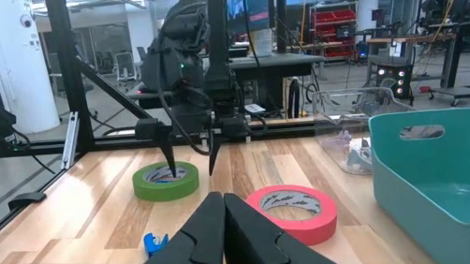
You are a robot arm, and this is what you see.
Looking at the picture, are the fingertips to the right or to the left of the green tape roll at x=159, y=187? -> right
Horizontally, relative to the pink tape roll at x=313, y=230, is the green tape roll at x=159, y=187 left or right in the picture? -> left
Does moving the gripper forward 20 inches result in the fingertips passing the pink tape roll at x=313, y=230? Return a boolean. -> true
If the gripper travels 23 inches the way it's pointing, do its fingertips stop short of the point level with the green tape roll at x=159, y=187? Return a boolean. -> false
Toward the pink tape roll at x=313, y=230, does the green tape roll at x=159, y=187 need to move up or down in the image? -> down
